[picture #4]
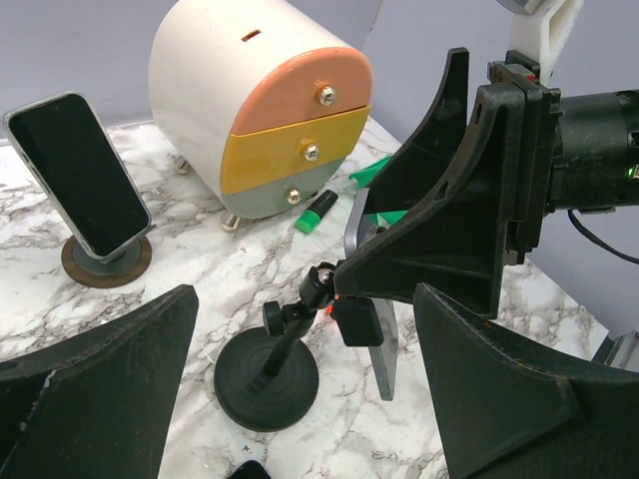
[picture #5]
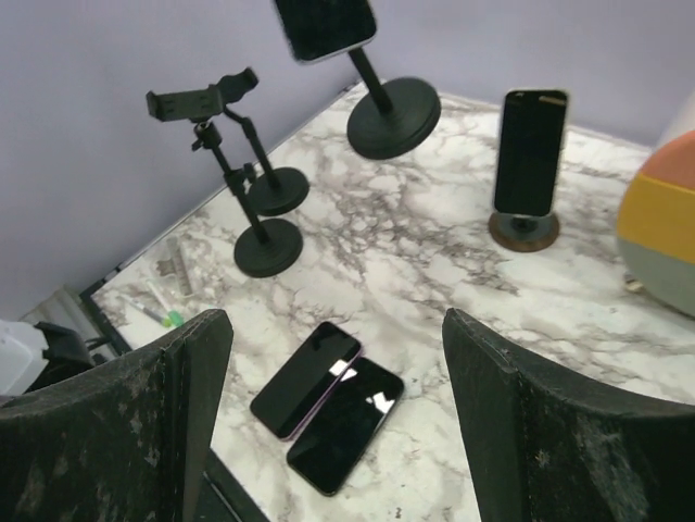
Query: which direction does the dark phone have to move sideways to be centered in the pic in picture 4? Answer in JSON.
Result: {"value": "right"}
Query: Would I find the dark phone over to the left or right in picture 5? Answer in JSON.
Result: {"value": "right"}
